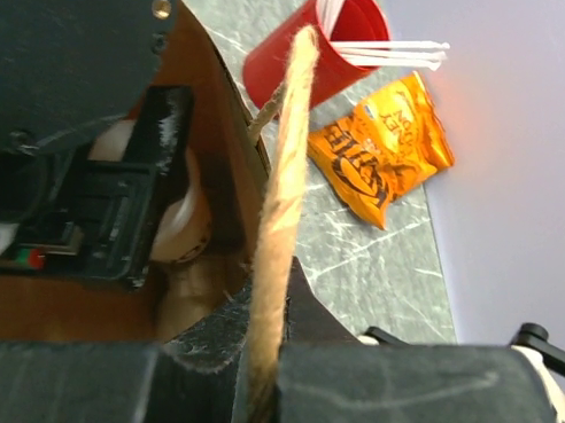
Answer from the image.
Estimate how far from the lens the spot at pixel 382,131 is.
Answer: 25.9 inches.
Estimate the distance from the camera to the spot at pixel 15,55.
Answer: 2.9 inches.
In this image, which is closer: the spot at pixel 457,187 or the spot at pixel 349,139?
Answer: The spot at pixel 349,139.
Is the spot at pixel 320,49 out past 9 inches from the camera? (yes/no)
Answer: Yes.
